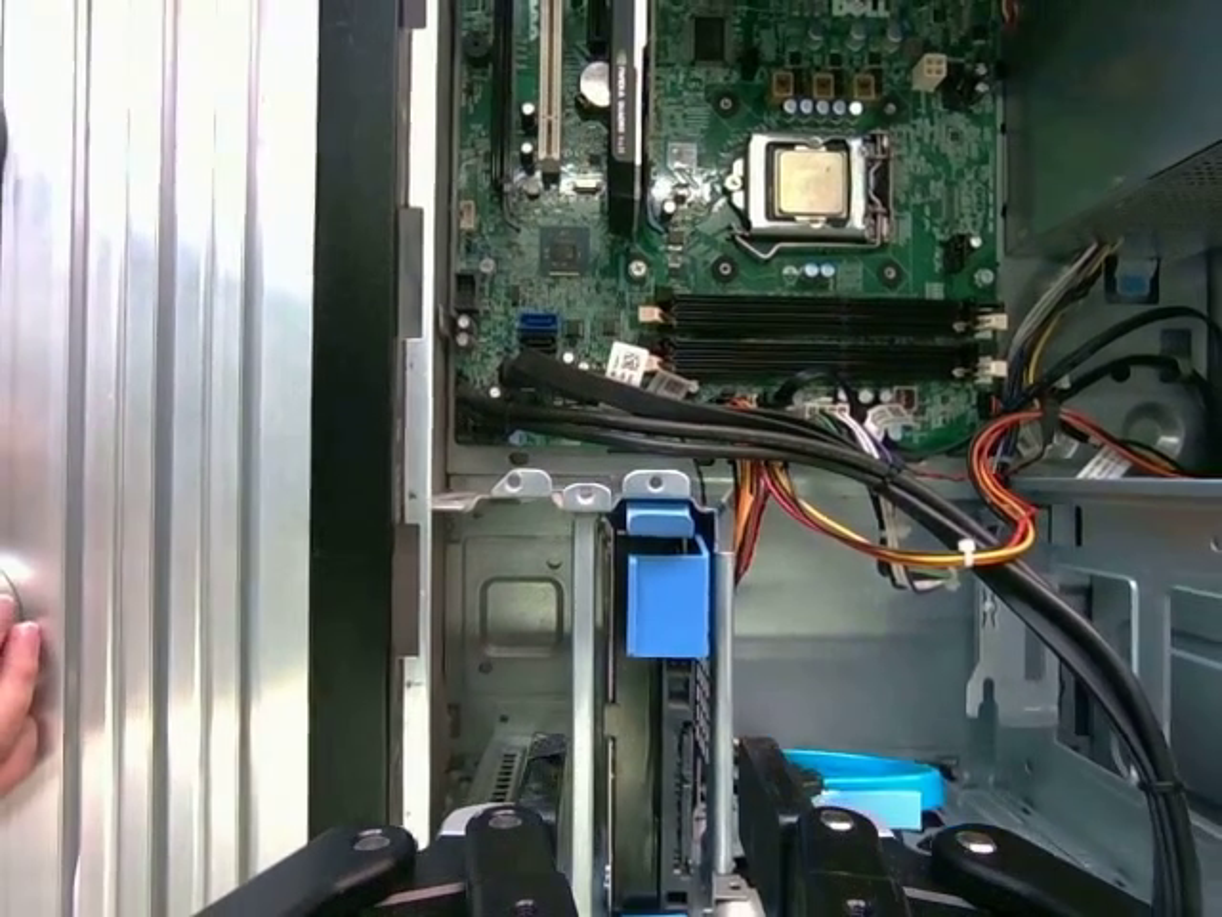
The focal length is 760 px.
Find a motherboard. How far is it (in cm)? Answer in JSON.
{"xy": [722, 199], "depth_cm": 33.8}
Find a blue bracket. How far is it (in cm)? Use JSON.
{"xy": [669, 577], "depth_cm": 19.2}
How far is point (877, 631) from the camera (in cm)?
35.5
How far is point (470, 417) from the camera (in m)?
0.324
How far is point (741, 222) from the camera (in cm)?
33.8
